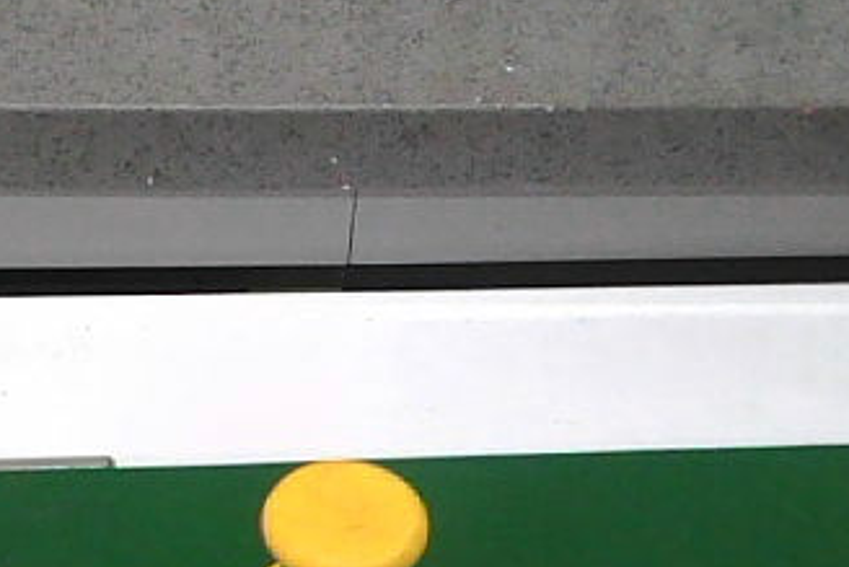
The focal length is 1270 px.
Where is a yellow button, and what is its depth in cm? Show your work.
Pixel: (345, 521)
Edge pixels: (262, 522), (428, 522)
Size in pixels = 428 - 262 = 166 px
Real size ~ 3.8 cm
Depth = focal length * real size / size in pixels = 1270 * 3.8 / 166 = 29.1 cm
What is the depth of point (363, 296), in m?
0.584
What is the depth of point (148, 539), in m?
0.383
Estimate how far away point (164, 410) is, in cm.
52.5
